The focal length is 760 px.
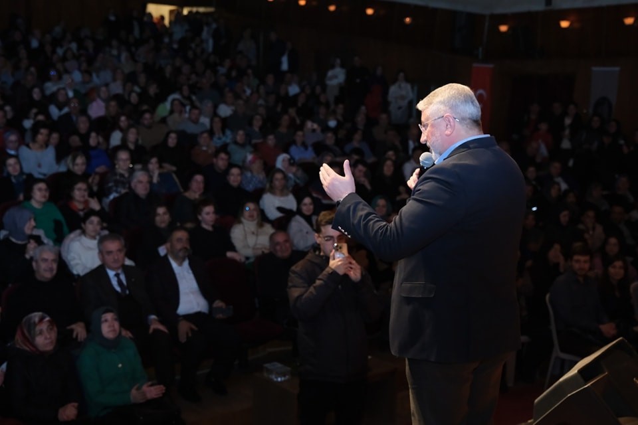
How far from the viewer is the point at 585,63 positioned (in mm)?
11703

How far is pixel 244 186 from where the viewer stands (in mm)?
6891

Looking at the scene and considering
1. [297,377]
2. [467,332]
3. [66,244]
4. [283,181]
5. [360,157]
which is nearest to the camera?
[467,332]

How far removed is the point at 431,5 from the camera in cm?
1248

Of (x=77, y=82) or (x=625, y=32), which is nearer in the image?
(x=77, y=82)

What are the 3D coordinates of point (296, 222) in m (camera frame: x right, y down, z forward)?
(-0.18, 0.08, 5.94)

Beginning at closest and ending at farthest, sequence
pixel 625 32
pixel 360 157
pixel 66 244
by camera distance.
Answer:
pixel 66 244 → pixel 360 157 → pixel 625 32

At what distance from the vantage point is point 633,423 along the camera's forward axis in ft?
6.59

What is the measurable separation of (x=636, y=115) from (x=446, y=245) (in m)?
10.5

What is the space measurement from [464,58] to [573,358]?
8.70m

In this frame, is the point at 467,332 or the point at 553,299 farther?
the point at 553,299

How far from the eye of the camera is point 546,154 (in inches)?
400

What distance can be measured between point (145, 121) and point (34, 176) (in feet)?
5.78

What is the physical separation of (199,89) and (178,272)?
18.7 ft

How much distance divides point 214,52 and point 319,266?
8.32m

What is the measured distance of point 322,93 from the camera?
10.8m

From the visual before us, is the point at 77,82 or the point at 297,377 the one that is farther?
the point at 77,82

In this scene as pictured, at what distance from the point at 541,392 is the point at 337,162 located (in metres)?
3.25

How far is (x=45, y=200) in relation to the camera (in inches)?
204

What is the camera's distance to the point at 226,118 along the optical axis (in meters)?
8.91

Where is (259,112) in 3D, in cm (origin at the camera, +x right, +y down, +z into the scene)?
(-71, -120, 904)

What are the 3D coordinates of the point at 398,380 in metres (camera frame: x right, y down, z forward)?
(0.49, 1.04, 4.69)

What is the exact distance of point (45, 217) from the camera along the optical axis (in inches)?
203
